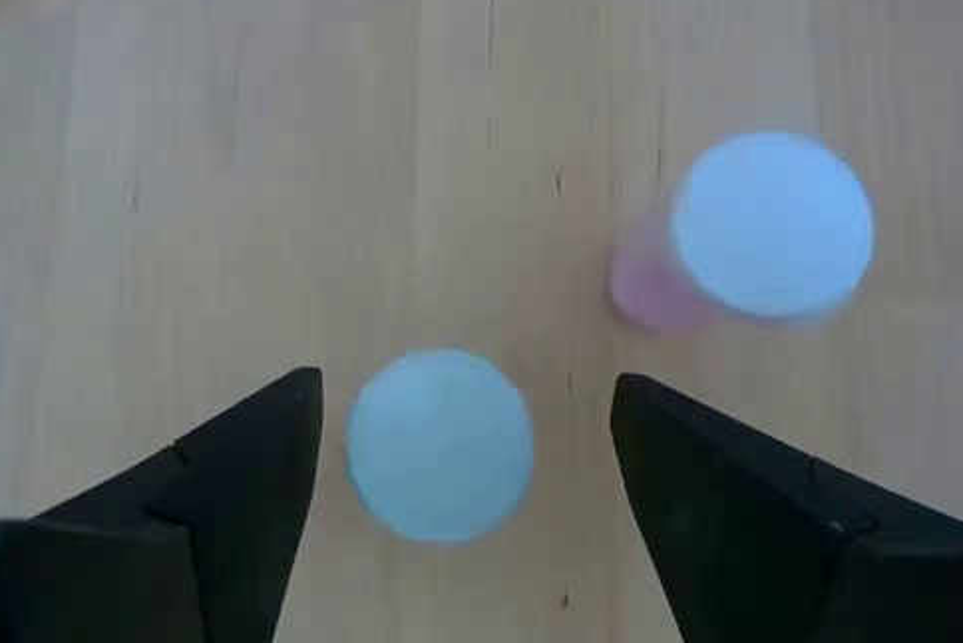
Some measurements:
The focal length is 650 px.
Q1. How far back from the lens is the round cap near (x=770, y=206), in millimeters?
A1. Roughly 85 millimeters.

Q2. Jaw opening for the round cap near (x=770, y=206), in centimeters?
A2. Something like 2.5 centimeters.

